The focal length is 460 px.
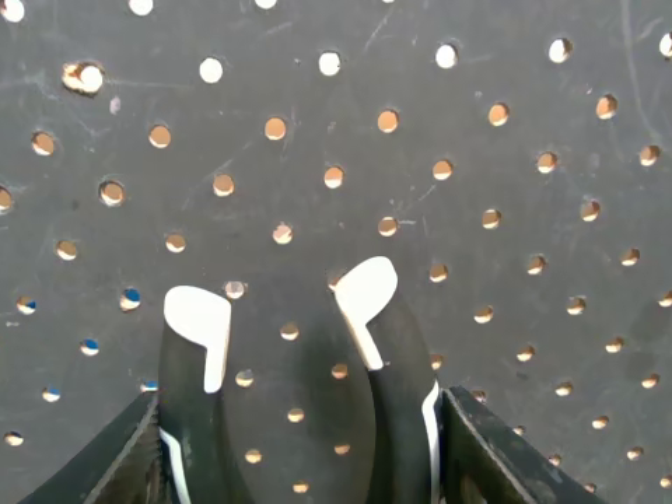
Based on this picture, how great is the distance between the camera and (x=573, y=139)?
4.63 inches

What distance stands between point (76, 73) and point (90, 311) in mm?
57

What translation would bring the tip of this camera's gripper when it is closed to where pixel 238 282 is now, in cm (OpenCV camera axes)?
(-1.6, -2.8, 1.8)

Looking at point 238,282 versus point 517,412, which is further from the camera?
point 517,412

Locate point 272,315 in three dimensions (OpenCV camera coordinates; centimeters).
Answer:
(-1.7, 1.7, 11.8)

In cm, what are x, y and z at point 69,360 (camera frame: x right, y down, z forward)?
(-7.0, 2.9, 11.3)

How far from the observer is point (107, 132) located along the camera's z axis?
100 millimetres

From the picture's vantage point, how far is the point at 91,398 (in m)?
0.117

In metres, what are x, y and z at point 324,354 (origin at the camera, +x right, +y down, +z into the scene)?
(-0.003, 0.028, 0.124)

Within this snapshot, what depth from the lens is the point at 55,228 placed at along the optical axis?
0.103 metres

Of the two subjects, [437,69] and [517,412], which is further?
[517,412]

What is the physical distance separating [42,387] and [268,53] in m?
0.103

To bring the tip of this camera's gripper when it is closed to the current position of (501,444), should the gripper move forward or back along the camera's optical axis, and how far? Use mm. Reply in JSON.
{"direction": "back", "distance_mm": 23}

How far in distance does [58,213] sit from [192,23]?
0.178ft

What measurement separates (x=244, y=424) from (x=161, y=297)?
0.144 feet

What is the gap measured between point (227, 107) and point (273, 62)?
0.047 ft

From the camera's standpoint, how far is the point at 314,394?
0.415 ft

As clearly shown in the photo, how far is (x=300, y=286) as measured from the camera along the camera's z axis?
4.59 inches

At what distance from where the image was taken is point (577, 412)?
5.47 inches

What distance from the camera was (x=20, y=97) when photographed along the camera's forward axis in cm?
9.5

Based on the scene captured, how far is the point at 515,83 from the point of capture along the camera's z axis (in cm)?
11.1

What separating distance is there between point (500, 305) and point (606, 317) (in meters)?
0.031

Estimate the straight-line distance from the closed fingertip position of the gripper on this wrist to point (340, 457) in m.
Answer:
0.046

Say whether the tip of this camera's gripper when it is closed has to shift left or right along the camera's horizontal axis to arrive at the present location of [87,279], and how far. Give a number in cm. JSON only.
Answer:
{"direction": "left", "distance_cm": 5.3}

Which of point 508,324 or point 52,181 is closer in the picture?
point 52,181
